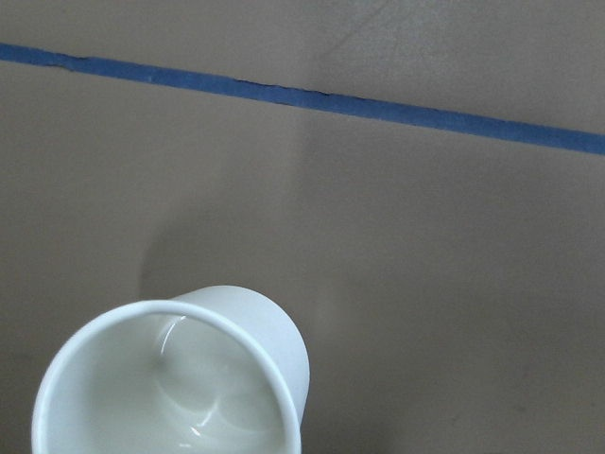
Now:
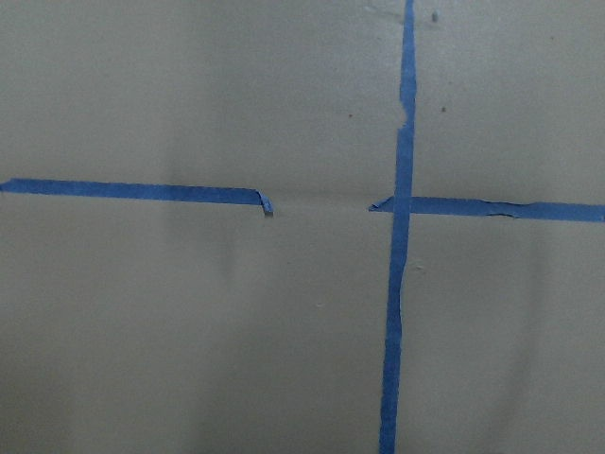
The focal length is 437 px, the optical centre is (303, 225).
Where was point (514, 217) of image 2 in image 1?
[75, 68]
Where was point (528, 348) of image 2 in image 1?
[70, 204]
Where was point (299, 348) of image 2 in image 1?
out of view
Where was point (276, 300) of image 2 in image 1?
out of view
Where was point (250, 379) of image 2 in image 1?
out of view
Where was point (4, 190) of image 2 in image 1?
out of view
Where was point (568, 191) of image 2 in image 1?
[129, 47]
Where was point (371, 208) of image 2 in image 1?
out of view
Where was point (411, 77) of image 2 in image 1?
out of view
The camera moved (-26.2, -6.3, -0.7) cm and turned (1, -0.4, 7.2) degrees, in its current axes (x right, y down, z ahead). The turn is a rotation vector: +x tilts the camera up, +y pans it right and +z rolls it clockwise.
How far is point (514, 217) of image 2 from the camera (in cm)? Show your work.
Match in image 1: (75, 68)
Lens distortion: small
With the camera's turn undone = (75, 68) rotated by (-1, 0.4, -7.2) degrees = (63, 106)
Parallax in x = 63 - 514 = -451 px
Pixels from centre = 63 - 303 = -240 px
Depth = (focal length × move right - pixels from centre × move ahead) / parallax = (437 × (-26.2) - (-240) × (-0.7)) / (-451) = (-11449.4 - 168) / (-451) = -11617.4 / (-451) = 25.8 cm
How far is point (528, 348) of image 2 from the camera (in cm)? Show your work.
Match in image 1: (70, 204)
Lens distortion: small
With the camera's turn undone = (70, 204) rotated by (-1, 0.4, -7.2) degrees = (74, 241)
Parallax in x = 74 - 528 = -454 px
Pixels from centre = 74 - 303 = -229 px
Depth = (focal length × move right - pixels from centre × move ahead) / parallax = (437 × (-26.2) - (-229) × (-0.7)) / (-454) = (-11449.4 - 160.3) / (-454) = -11609.7 / (-454) = 25.6 cm
